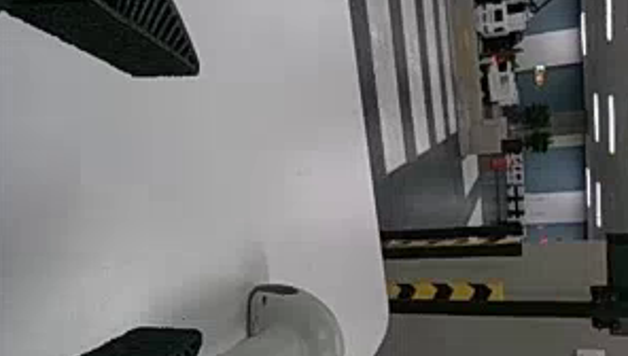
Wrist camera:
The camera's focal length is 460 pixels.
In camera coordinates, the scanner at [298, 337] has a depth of 29.6 centimetres.
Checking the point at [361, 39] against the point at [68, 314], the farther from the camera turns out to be the point at [361, 39].
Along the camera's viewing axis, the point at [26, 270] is 21.5 centimetres out.
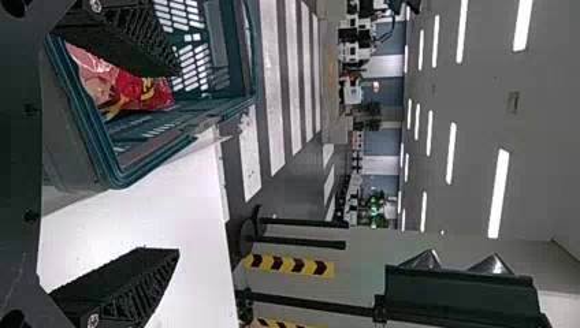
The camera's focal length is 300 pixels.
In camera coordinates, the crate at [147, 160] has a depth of 22.9 centimetres.
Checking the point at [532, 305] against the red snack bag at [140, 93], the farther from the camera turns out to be the point at [532, 305].
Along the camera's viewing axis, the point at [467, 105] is 506.6 centimetres out.
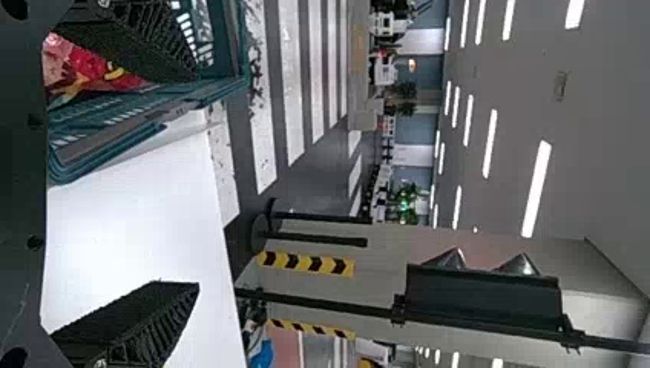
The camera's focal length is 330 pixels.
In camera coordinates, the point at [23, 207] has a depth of 11.1 centimetres.
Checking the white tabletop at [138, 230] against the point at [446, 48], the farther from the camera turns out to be the point at [446, 48].
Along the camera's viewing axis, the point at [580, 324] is 222.6 centimetres out.
